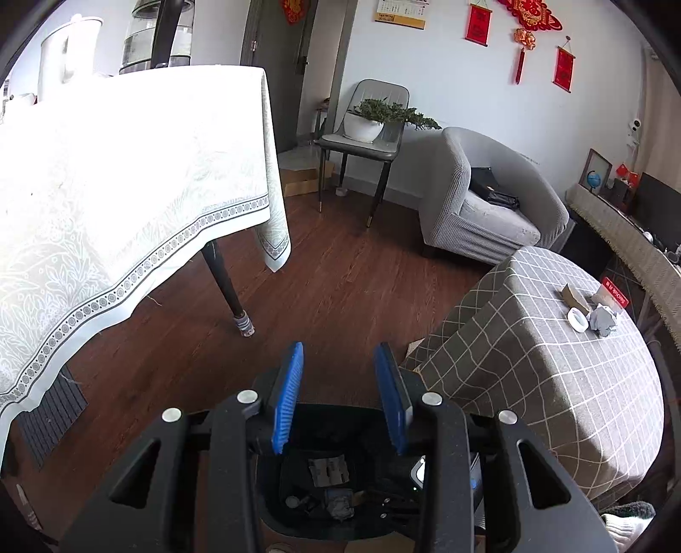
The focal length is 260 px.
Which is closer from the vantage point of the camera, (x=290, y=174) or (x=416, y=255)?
(x=416, y=255)

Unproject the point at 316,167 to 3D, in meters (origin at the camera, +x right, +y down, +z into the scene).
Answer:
(-0.153, -0.820, 1.756)

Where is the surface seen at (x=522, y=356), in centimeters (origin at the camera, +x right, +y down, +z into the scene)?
(20.7, 8.4, 23.1)

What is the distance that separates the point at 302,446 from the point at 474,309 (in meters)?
0.48

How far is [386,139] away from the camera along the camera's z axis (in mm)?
1382

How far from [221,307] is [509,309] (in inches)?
33.46

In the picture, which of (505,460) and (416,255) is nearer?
(505,460)

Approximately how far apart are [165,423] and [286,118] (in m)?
2.82

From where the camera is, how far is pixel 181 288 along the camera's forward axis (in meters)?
0.88

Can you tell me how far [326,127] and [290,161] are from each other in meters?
0.73

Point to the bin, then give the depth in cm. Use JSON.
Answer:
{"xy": [340, 426], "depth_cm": 43.9}

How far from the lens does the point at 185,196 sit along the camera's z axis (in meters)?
0.31

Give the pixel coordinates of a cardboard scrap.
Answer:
(574,296)

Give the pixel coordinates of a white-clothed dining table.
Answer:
[106,192]

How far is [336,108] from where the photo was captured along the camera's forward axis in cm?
149.3

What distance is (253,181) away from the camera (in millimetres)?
408

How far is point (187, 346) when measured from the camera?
705mm

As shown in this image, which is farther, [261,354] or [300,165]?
[300,165]

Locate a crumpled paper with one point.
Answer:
[604, 319]

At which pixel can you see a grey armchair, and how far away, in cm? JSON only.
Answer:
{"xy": [481, 204], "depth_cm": 103.2}

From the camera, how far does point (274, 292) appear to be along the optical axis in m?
0.95

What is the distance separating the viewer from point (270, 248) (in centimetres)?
55.7

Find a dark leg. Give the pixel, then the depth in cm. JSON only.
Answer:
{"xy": [230, 289], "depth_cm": 64.3}
